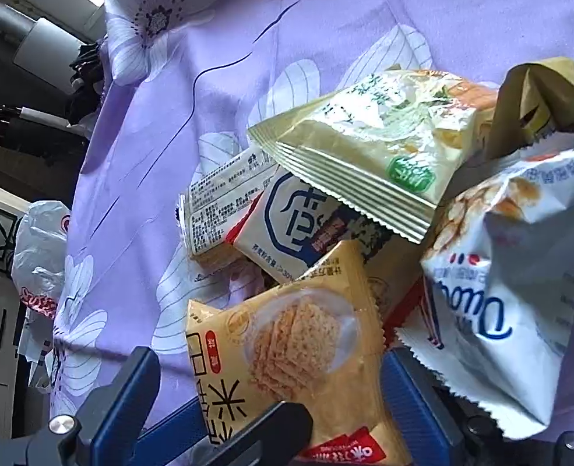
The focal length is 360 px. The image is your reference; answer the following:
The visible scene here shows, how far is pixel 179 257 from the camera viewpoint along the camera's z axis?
228 mm

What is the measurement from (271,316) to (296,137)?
0.231ft

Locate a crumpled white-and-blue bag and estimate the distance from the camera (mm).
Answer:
[510, 281], 68 mm

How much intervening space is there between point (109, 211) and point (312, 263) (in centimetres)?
26.3

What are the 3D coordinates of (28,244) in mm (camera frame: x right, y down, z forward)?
(-525, 13, 590)

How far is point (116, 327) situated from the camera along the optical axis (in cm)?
24.1

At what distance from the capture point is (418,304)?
0.392ft

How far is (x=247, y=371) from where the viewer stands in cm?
12.3

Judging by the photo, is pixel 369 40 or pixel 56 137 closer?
pixel 369 40

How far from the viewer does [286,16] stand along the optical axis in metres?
0.275

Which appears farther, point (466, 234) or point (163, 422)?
point (163, 422)

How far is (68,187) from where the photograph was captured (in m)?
1.613

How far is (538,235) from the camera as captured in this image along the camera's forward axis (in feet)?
0.220

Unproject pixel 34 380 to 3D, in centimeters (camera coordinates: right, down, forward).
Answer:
(-58.1, 32.9, 61.8)

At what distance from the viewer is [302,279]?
0.121 m

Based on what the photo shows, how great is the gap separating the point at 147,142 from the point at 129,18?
0.931 feet

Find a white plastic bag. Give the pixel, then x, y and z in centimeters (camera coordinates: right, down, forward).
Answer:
(37, 253), at (-50.2, 3.1, 59.4)

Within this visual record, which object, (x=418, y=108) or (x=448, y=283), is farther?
(x=418, y=108)

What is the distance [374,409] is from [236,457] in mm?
45
